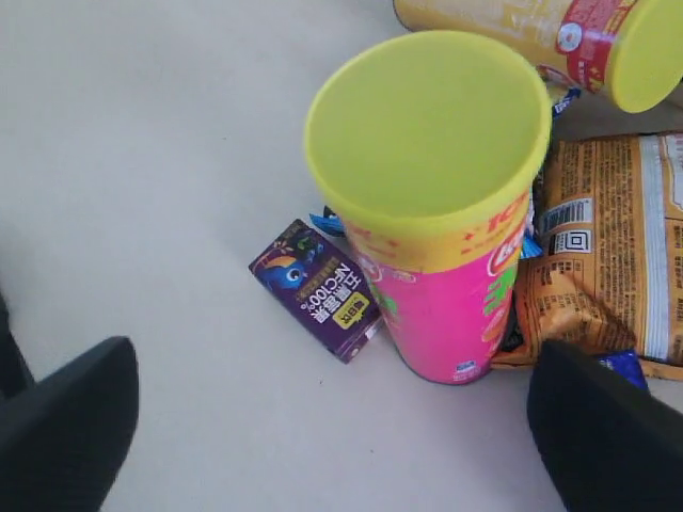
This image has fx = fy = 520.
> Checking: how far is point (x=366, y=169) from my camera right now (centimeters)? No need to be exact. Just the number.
15
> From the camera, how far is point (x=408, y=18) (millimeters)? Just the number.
426
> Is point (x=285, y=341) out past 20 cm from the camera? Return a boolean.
true
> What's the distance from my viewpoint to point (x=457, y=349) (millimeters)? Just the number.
253
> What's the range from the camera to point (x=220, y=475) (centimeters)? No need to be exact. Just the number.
33
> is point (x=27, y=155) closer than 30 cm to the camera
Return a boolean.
false
